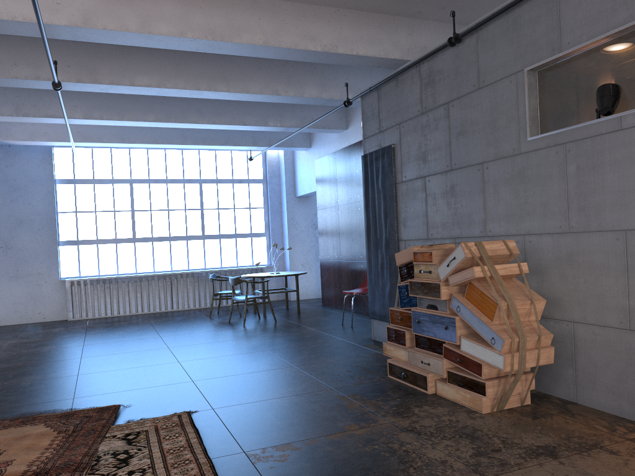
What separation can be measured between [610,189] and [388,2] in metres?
3.45

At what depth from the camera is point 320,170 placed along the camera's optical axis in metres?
11.7

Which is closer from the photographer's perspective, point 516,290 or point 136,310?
point 516,290

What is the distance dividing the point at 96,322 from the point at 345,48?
25.4ft

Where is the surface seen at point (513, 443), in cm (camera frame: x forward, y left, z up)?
(353, -111, -124)

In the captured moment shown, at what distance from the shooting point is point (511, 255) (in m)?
4.40

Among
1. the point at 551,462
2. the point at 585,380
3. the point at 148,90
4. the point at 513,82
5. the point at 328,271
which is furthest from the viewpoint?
the point at 328,271

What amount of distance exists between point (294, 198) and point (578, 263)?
380 inches

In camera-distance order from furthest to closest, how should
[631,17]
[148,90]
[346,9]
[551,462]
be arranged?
[148,90], [346,9], [631,17], [551,462]

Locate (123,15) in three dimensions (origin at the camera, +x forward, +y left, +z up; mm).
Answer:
(5242, 2081, 2243)

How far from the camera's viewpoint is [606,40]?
399 centimetres

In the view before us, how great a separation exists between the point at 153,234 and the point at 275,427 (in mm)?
9357

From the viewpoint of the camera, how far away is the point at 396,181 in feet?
21.9

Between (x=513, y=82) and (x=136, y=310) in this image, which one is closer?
(x=513, y=82)

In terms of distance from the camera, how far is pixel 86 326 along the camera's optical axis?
10317 mm

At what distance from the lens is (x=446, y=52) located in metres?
5.62

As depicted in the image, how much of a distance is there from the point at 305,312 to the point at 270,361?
176 inches

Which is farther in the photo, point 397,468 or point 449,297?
point 449,297

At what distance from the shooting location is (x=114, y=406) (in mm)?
4703

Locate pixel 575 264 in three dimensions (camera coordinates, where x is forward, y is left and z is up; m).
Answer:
(4.23, -1.81, -0.11)

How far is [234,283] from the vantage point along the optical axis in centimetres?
956

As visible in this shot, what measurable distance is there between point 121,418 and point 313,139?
27.9 ft

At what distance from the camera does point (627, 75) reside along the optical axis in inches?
152
